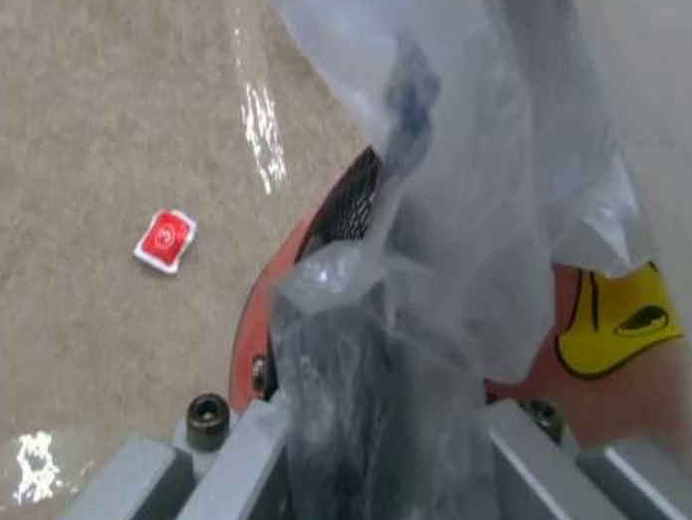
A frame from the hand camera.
Report the depth value at the point at <491, 432>. (Unit: centimetres) Answer in JSON. -> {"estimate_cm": 9.2}
Going by depth from the camera, is the point at <233, 512> the nearer one relative to the point at <78, 426>? Answer in JSON. -> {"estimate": true}
the depth at the point at <134, 326>? (Unit: centimetres) Answer in JSON. -> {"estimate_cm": 44.7}
Depth of the point at <34, 381> from the viewer? (Unit: centimetres) Answer in JSON. -> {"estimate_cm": 40.3}
